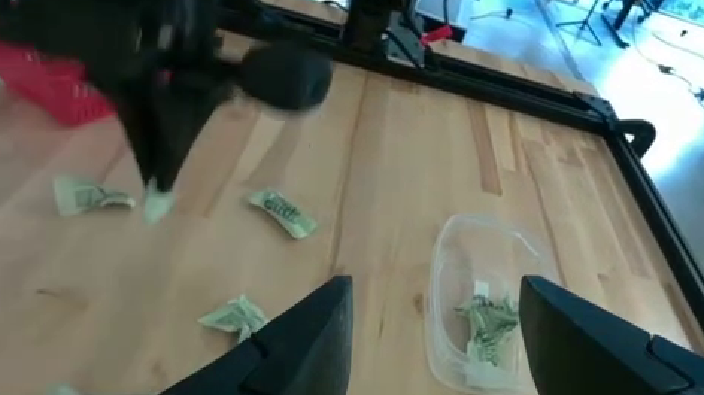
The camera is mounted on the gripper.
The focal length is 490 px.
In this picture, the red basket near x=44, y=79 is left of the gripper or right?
left
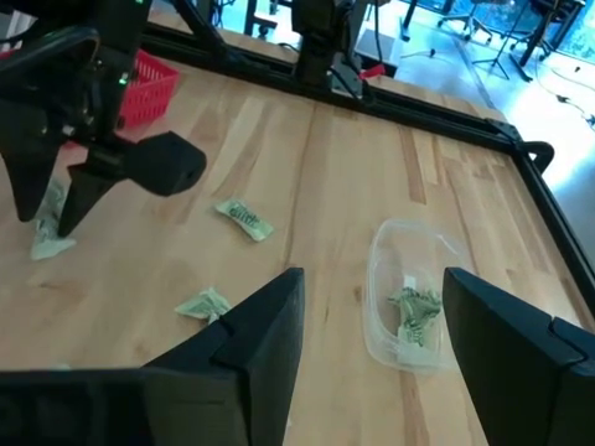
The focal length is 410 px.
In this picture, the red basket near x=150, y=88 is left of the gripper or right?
left
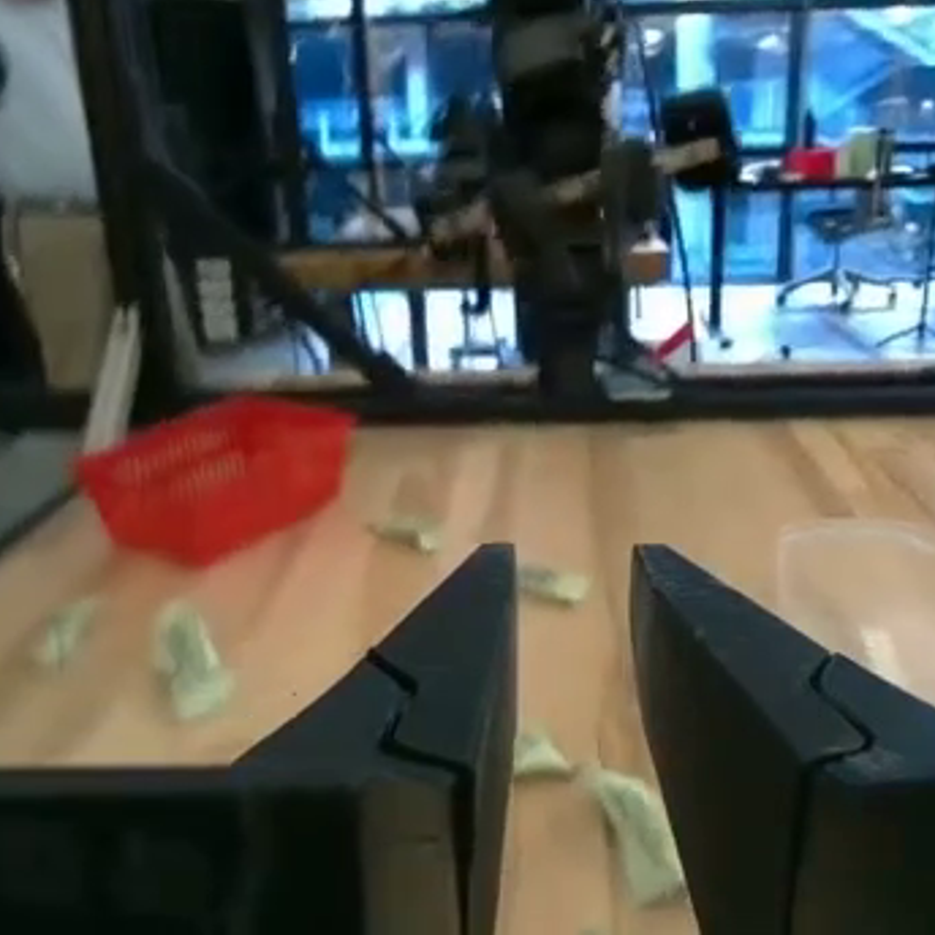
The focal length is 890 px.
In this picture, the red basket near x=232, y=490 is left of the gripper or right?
left
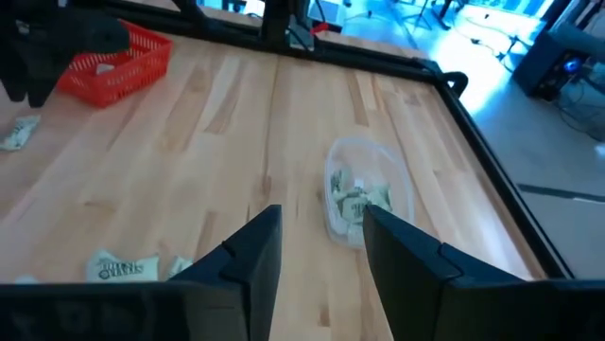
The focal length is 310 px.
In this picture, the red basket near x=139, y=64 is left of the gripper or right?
left
